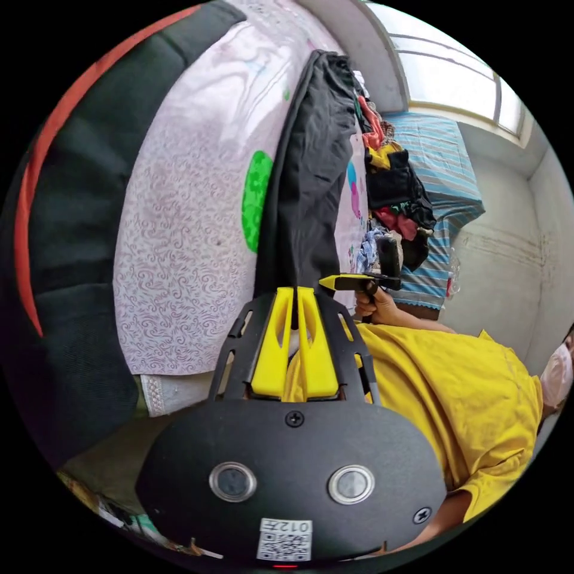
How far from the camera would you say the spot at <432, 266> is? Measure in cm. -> Approx. 119.0cm.
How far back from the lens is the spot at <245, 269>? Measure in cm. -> Approx. 18.1cm.
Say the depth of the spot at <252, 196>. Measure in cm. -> Approx. 16.8cm.
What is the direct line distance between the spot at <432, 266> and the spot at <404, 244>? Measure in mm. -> Approx. 424mm.
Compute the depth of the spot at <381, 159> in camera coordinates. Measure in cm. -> Approx. 70.6cm.
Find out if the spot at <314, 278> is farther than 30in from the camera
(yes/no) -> No.
